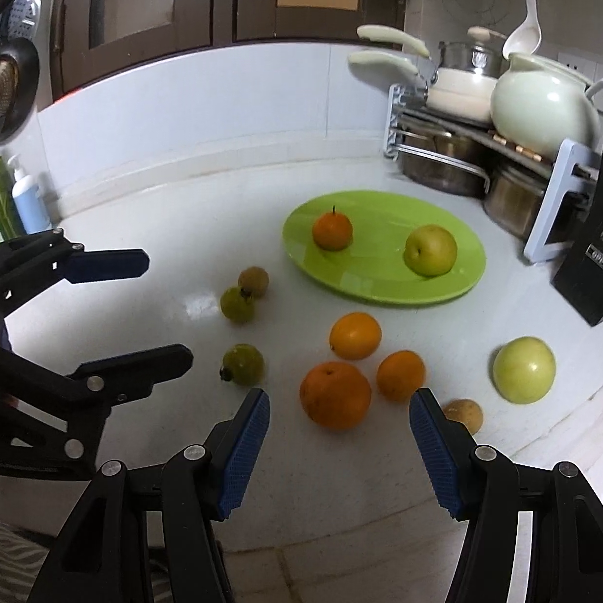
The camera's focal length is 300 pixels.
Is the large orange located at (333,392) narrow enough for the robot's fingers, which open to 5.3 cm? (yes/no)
Yes

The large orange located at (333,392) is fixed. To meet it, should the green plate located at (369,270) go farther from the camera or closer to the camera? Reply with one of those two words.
closer

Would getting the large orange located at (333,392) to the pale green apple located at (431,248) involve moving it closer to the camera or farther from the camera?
farther

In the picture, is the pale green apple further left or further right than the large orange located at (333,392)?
right

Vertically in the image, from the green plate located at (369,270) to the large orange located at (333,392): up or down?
down

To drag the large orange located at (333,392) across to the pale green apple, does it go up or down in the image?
up

